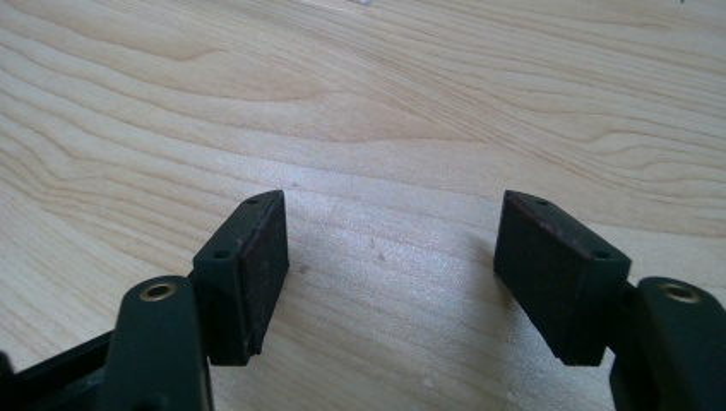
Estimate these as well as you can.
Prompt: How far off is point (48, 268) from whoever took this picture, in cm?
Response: Around 10.8 cm.

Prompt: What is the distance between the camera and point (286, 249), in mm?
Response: Around 109 mm.

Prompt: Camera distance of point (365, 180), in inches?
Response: Around 4.8 in.

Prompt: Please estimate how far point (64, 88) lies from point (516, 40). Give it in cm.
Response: Around 18.2 cm.

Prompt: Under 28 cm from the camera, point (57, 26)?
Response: Yes.

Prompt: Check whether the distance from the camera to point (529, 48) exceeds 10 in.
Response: No.

